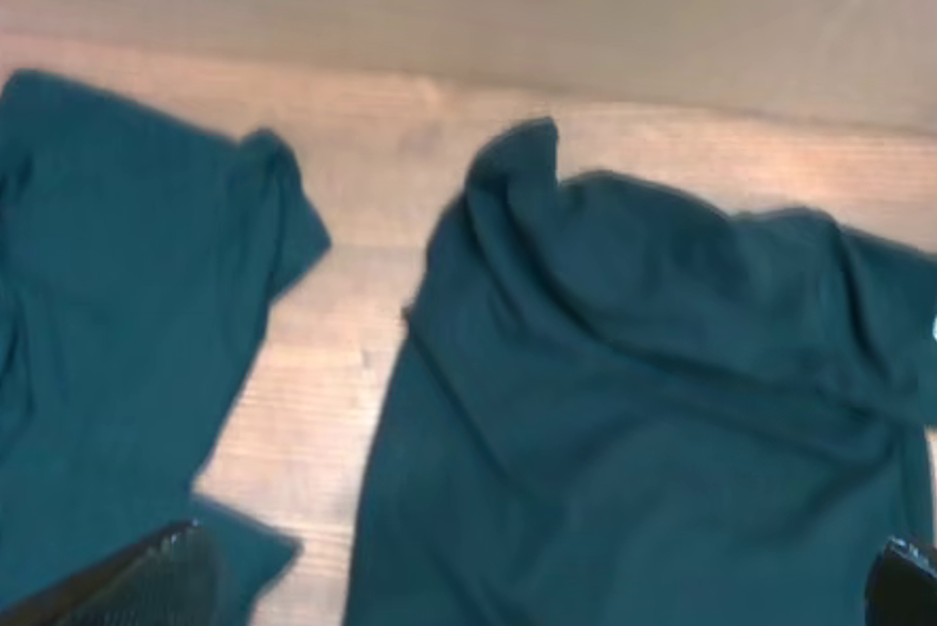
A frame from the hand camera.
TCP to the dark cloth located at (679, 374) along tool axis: 37.9 centimetres
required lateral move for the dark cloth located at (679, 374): right
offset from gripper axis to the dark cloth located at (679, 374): right by 9.9 centimetres, then down by 19.8 centimetres
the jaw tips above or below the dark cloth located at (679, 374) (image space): below
